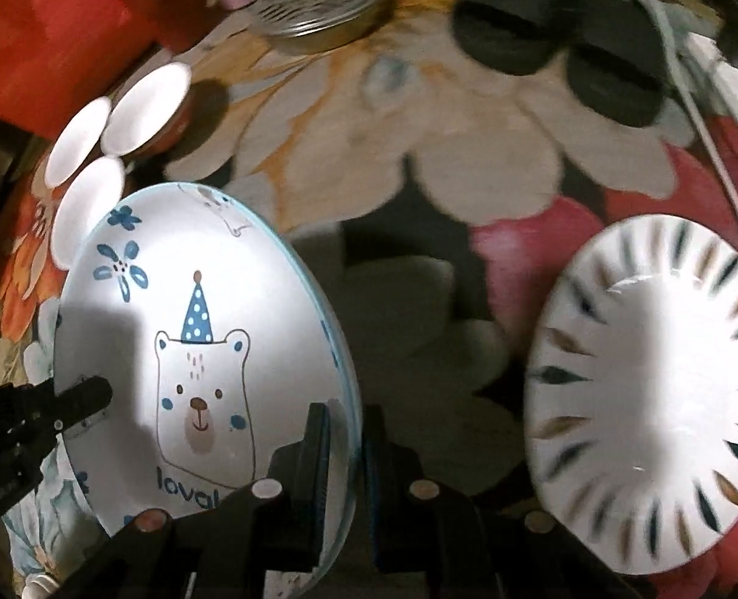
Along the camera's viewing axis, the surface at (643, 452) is 0.162 m out.
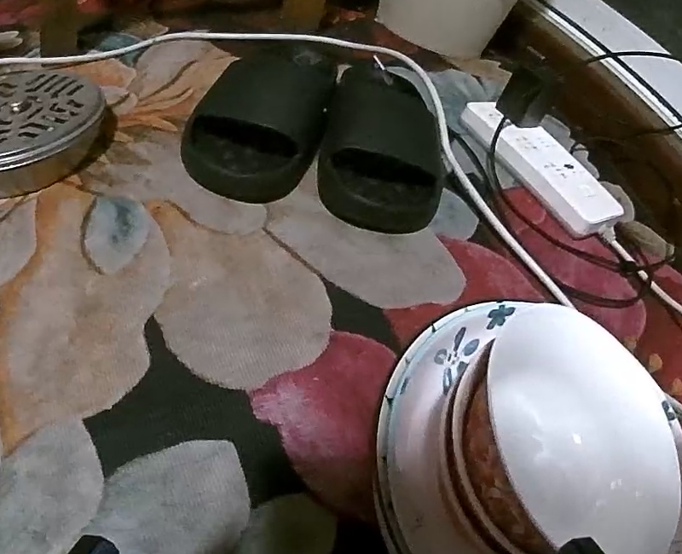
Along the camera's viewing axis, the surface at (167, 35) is 0.506 m out.
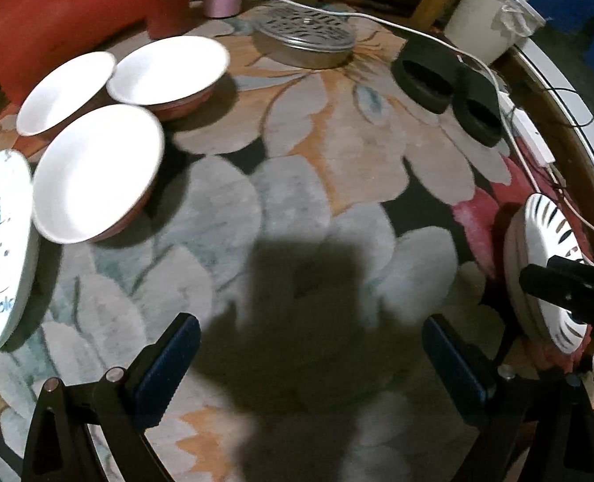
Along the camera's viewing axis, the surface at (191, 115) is 0.221 m out.
